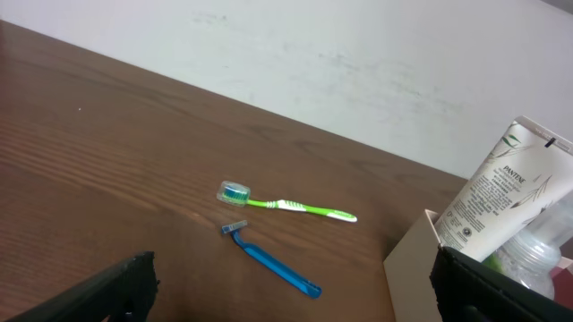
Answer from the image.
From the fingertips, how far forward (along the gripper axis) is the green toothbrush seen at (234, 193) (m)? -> around 0.219 metres
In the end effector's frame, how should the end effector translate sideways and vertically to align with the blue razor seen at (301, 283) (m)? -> right 0.012 metres; down 0.157 metres
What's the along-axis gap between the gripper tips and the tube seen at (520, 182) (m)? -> around 0.129 metres
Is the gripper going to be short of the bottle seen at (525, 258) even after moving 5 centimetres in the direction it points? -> yep
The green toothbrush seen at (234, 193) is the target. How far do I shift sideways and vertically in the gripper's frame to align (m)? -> left 0.064 metres; down 0.111 metres
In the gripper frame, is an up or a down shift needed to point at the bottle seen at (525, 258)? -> down
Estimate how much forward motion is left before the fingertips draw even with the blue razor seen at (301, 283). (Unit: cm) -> around 13.0 centimetres
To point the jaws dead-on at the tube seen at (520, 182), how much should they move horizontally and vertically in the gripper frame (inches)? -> right 7.3 inches; down 1.7 inches
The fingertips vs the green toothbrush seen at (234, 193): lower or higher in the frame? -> lower
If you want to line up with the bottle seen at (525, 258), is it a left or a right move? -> right
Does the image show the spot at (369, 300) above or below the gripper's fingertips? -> below
